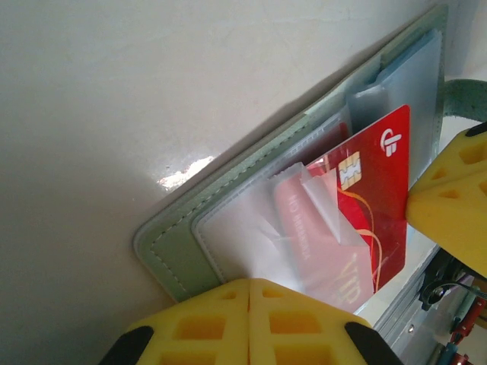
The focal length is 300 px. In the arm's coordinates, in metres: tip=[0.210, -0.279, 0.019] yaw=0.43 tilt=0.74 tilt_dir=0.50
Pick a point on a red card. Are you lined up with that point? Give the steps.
Red card: pixel (380, 191)
Where the gripper would land if lowered vertically: (238, 285)
Error right in the image ≈ 0.050 m
Error up in the image ≈ 0.024 m
Image right, in the arm's axes = (cos(yaw), sin(yaw)) = (cos(0.43), sin(0.43)) = (0.909, 0.417)
Image up, in the arm's axes = (-sin(yaw), cos(yaw)) = (-0.417, 0.909)
Move = error right × image right + error up × image up = 0.050 × (0.909, 0.417) + 0.024 × (-0.417, 0.909) = (0.035, 0.043) m
New position = tip + move = (0.210, -0.279) + (0.035, 0.043) = (0.245, -0.236) m
Distance to move = √(0.035² + 0.043²) = 0.055 m
Lined up (within 0.02 m)? 0.055 ≥ 0.02, so no
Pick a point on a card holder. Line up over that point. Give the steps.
Card holder: pixel (171, 255)
Where the gripper would land if lowered vertically: (238, 285)
Error right in the image ≈ -0.022 m
Error up in the image ≈ 0.024 m
Image right, in the arm's axes = (cos(yaw), sin(yaw)) = (cos(0.43), sin(0.43)) = (0.909, 0.417)
Image up, in the arm's axes = (-sin(yaw), cos(yaw)) = (-0.417, 0.909)
Move = error right × image right + error up × image up = -0.022 × (0.909, 0.417) + 0.024 × (-0.417, 0.909) = (-0.030, 0.013) m
New position = tip + move = (0.210, -0.279) + (-0.030, 0.013) = (0.180, -0.266) m
Distance to move = √((-0.030)² + 0.013²) = 0.033 m
Lined up already (within 0.02 m)? 0.033 ≥ 0.02, so no
